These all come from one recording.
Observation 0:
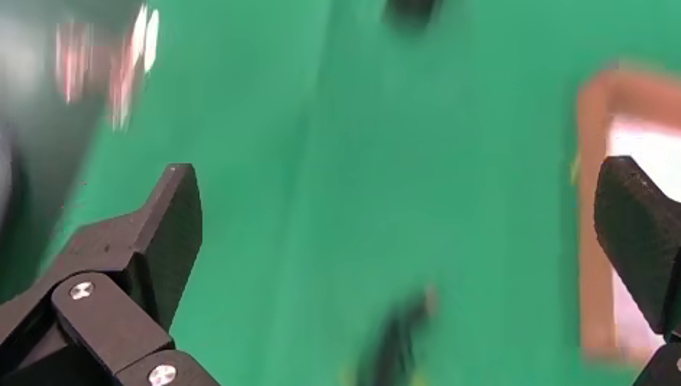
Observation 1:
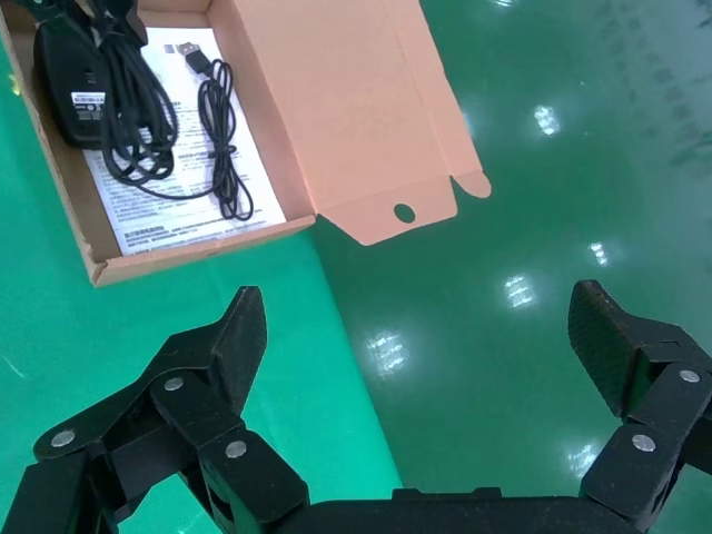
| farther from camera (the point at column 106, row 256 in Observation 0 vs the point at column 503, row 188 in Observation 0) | the point at column 503, row 188 in Observation 0 |
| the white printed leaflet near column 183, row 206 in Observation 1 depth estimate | 43.6 cm |
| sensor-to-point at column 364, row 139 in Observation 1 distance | 48.7 cm |
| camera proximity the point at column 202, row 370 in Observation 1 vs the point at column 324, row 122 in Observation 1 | the point at column 202, row 370 in Observation 1 |
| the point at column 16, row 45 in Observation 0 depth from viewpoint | 47.7 cm |
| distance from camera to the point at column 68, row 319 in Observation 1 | 36.7 cm |
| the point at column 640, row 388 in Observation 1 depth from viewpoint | 10.8 cm |
